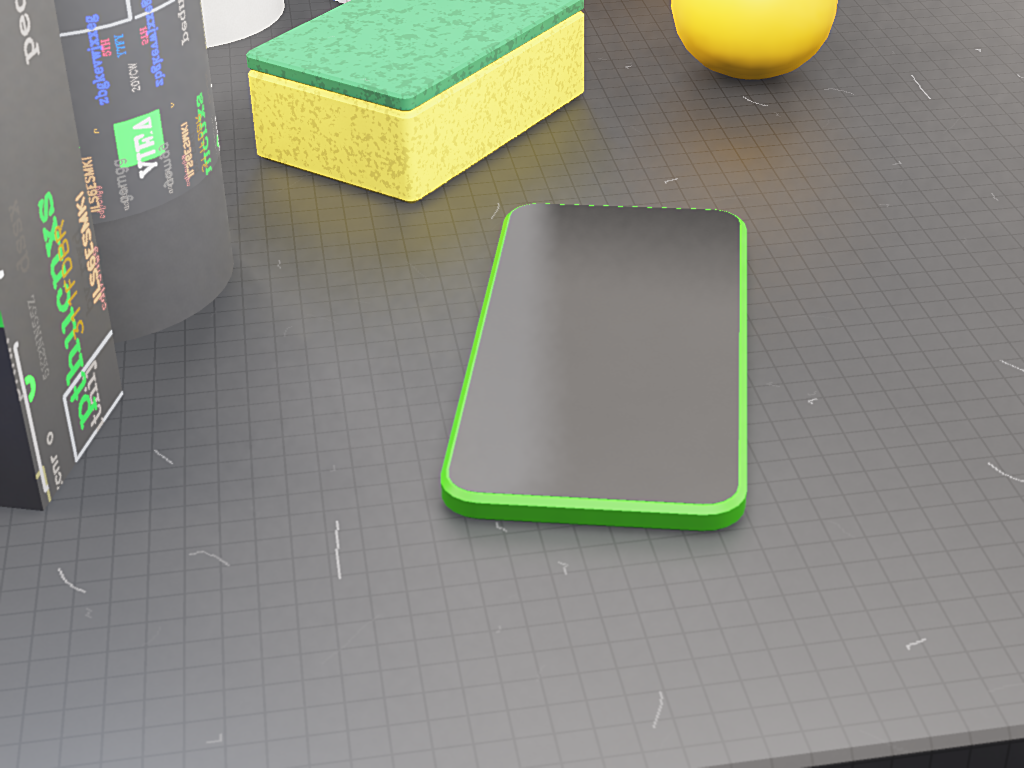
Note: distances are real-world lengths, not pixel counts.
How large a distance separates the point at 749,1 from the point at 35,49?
0.30 meters

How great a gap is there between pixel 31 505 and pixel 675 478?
0.17 m

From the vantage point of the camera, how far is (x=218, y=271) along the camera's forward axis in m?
0.53

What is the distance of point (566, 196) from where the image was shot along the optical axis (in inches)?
22.88

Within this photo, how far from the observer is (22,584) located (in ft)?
1.36

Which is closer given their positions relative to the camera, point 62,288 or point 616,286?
point 62,288

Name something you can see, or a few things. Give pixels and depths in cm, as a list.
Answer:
- phone (607,372): 47.4 cm

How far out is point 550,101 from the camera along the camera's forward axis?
0.63 meters

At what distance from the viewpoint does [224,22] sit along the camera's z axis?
69.7 cm

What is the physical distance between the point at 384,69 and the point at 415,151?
0.102 ft

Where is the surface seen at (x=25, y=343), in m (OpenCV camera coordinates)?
(-0.120, -0.010, 0.420)

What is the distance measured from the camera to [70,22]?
1.488 feet

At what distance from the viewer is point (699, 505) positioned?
1.388 ft

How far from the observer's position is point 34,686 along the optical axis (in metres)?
0.39

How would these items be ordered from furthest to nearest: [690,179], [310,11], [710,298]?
[310,11] > [690,179] > [710,298]

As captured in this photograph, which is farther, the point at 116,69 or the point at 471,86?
the point at 471,86

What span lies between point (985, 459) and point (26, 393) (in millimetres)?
247

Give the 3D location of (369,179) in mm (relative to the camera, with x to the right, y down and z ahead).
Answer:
(-49, -70, 582)
